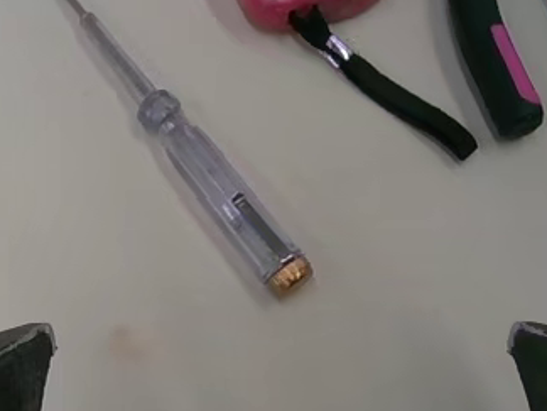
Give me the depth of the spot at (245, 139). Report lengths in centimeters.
20.8 cm.
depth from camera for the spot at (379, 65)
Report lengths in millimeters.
218 mm.
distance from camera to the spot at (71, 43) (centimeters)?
22.1 cm.
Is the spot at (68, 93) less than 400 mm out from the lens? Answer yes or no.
Yes.
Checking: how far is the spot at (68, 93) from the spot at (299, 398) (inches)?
4.7 in.
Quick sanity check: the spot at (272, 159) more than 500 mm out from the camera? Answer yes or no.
No.
